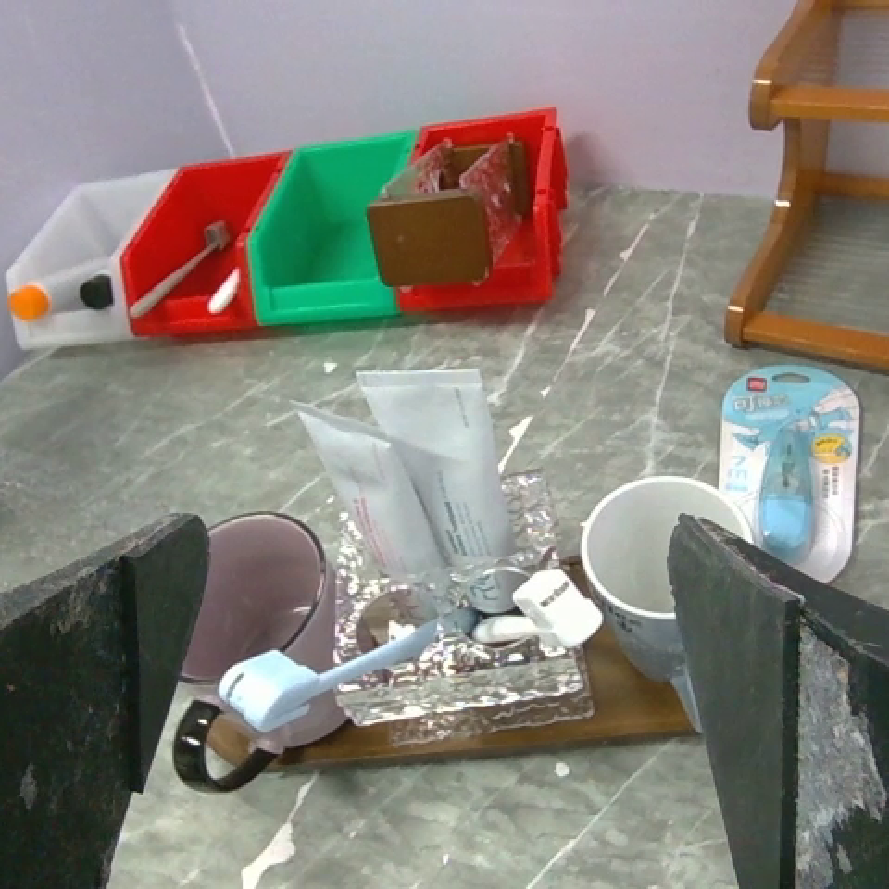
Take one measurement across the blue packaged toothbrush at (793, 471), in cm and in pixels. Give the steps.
Real size ~ 7.3 cm
Opposite edges: (721, 468), (854, 475)
Apparent size = sqrt((854 - 721)**2 + (475 - 468)**2) = 133 px
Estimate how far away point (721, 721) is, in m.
0.121
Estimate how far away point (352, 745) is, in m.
0.398
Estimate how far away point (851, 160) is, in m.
0.596
